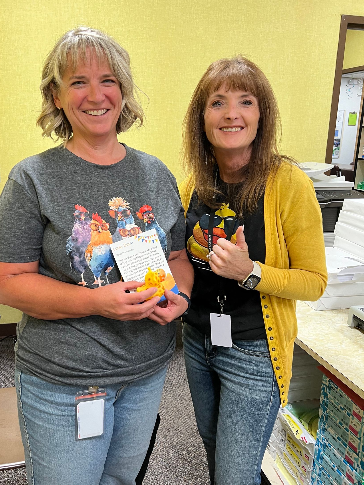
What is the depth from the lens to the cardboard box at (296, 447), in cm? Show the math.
Edge pixels: (278, 425), (312, 464)
Real size parallel to the image plane: about 20.0 cm
Size in the image = sqrt((312 - 278)^2 + (464 - 425)^2) = 52 px
Focal length: about 410 px
Distance from the camera = focal length * real size / size in the image = 410 * 20.0 / 52 = 157.7 cm
